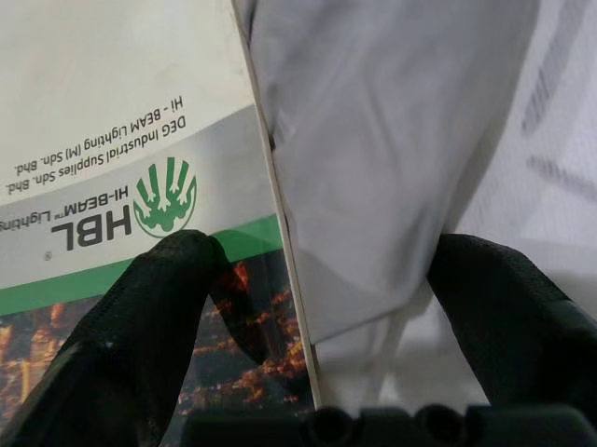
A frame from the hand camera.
**Camera-wise, the point at x=62, y=128 or the point at x=324, y=257, which is closer?
A. the point at x=324, y=257 B. the point at x=62, y=128**
A.

**Does the point at x=131, y=247 fall at a range of less than 25 centimeters from the camera?
A. No B. Yes**
B.

**how far is the point at x=184, y=194 from the point at x=324, y=257 in real life
A. 20 centimeters B. 10 centimeters C. 5 centimeters**
C.

